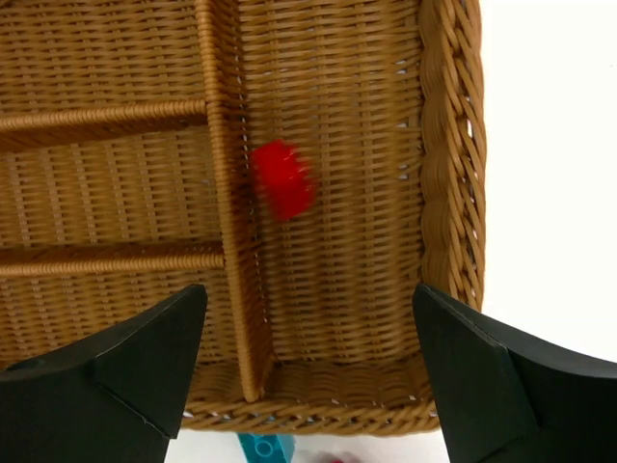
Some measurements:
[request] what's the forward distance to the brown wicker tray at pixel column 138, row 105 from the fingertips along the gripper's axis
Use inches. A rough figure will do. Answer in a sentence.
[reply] Along where the gripper points, the separation between its tips and the brown wicker tray at pixel column 138, row 105 is 4 in.
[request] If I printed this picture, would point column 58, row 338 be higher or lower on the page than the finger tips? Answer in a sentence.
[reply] Point column 58, row 338 is lower in the picture.
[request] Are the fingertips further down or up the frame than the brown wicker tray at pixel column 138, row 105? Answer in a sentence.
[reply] In the frame, the fingertips appear further down.
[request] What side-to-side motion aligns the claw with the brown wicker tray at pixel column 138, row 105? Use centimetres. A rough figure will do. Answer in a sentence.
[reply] Seen from the wrist camera, the brown wicker tray at pixel column 138, row 105 is offset from the fingertips by 9 cm left.
